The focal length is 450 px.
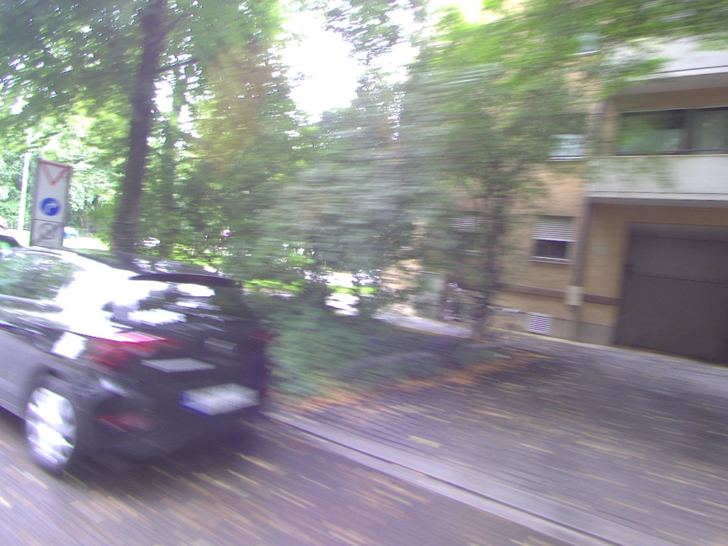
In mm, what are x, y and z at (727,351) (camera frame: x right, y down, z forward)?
(10312, 2149, 12678)

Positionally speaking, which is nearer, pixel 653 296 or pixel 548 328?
pixel 548 328

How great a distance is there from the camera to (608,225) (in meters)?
11.9

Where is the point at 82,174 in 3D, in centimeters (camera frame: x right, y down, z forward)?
(-2361, -790, 3789)

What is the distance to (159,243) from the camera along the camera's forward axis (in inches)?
449

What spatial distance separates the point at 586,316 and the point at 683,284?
4151 mm

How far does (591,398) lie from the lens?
21.1 ft

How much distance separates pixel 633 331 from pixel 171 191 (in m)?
14.1

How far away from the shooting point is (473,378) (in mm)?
6793

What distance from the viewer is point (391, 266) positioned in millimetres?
5911

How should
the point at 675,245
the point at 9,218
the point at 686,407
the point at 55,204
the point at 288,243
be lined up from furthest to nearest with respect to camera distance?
the point at 9,218, the point at 675,245, the point at 55,204, the point at 686,407, the point at 288,243

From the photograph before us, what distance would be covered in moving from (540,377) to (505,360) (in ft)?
3.66

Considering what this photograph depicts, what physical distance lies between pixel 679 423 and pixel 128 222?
9.50 meters

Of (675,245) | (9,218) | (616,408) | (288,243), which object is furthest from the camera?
(9,218)

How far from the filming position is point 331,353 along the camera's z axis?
6.17m

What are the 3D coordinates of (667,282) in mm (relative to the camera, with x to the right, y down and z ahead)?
(9392, 293, 13902)

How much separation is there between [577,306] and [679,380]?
3.94m

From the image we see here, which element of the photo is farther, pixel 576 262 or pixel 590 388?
pixel 576 262

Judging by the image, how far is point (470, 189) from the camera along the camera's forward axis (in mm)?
6833

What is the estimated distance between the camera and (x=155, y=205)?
9867 millimetres

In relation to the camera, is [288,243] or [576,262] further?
[576,262]

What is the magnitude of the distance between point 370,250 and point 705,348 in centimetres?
1339

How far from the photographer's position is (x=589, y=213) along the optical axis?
12145 mm
